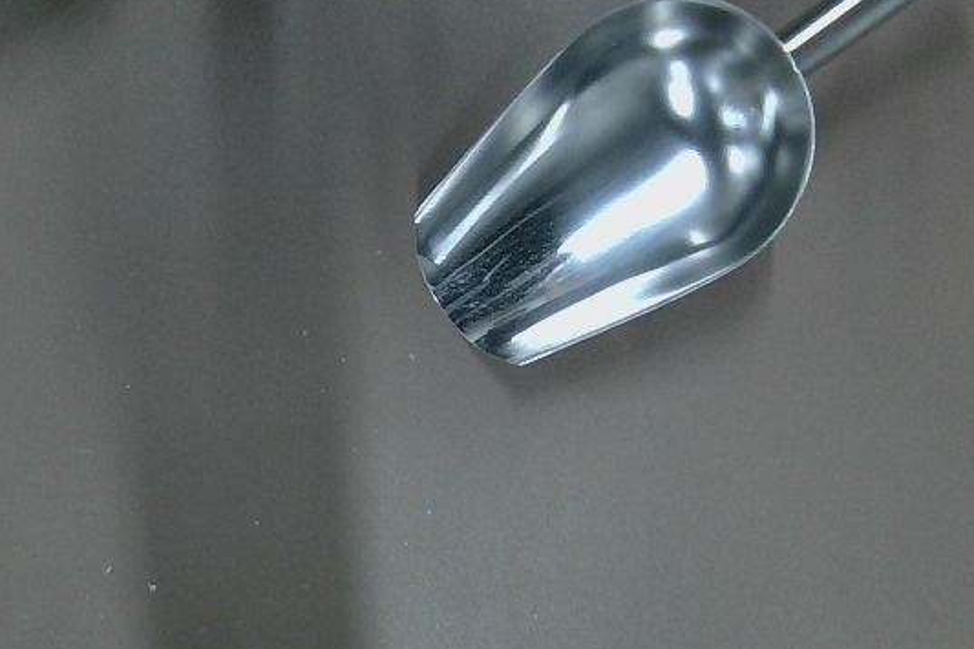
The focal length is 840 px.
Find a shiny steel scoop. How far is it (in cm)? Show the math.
Location: (622, 180)
Edges: (604, 17), (780, 227)
Size in pixels = sqrt((780 - 604)^2 + (227 - 17)^2) = 274 px
Real size: about 9.8 cm
Depth = focal length * real size / size in pixels = 840 * 9.8 / 274 = 30.0 cm
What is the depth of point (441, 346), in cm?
34.1
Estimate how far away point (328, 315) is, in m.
0.340
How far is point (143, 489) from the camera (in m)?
0.347
